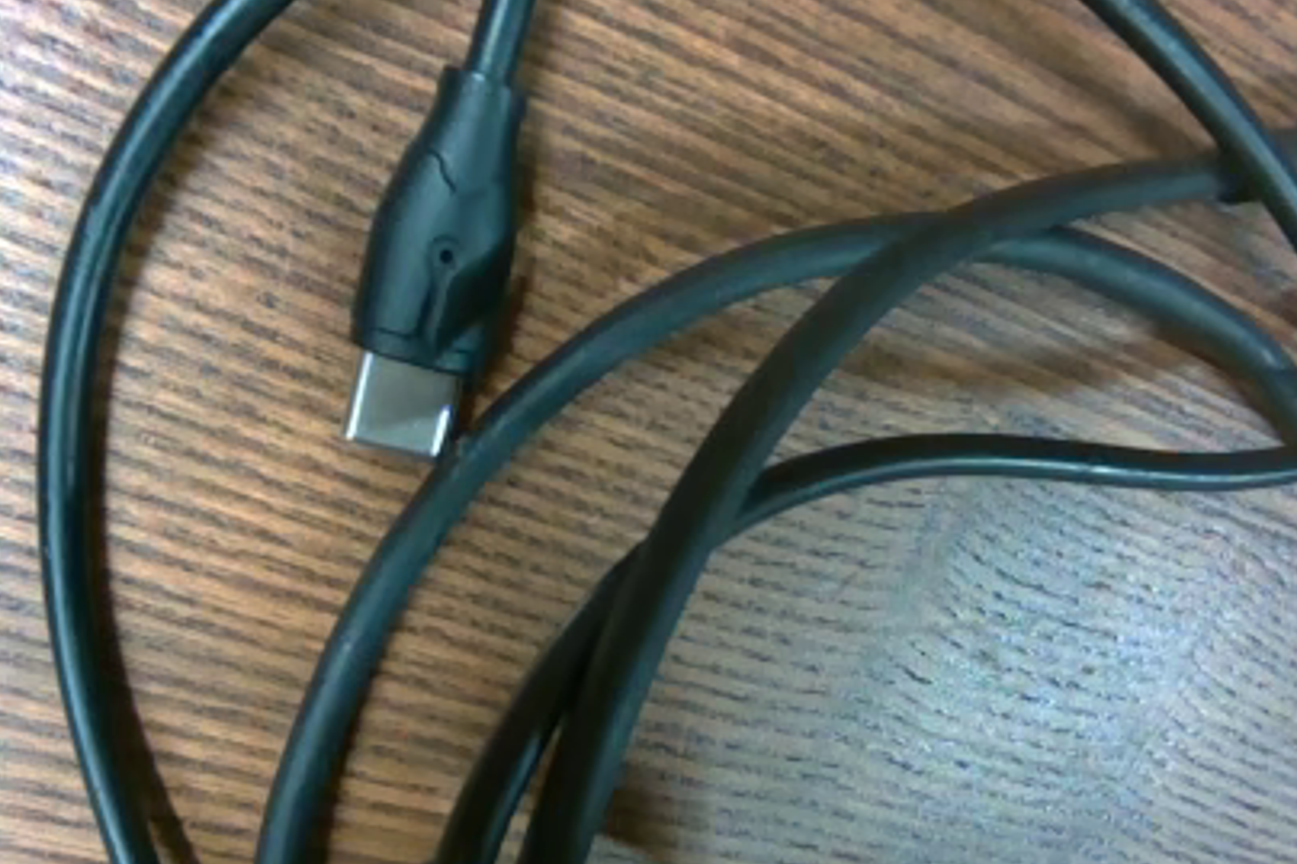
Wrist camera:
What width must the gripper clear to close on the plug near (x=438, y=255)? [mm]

11mm

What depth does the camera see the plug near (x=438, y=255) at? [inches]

3.0in

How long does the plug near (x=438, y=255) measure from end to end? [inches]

1.1in

